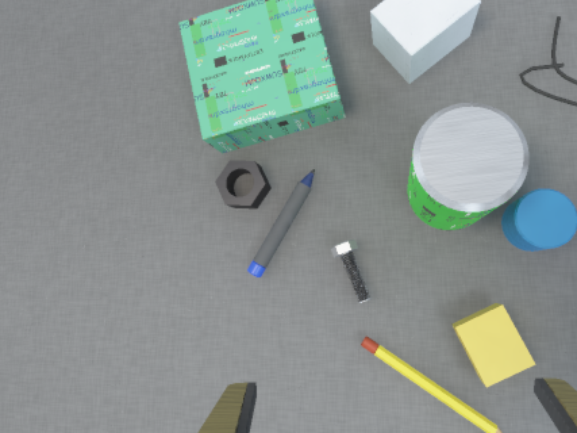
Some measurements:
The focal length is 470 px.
To point right at the pencil located at [430, 386], I need to shift 63mm right and 158mm down.
To point right at the can located at [465, 165], I need to shift 64mm right and 23mm up.
The gap from the gripper tips to the nut is around 309mm.
Along where the gripper points, the separation between its tips and the block located at [493, 344] is 195mm.
Along where the gripper points, the separation between its tips and the pencil located at [430, 386] is 201mm.
Measured along the approach axis, the fingertips are short of the marker located at [281, 226] by 266mm.
The left-right offset of the block located at [493, 344] with respect to the end effector is 106mm right.
Measured sideways from the fingers, the position of the marker located at [281, 226] is 53mm left.
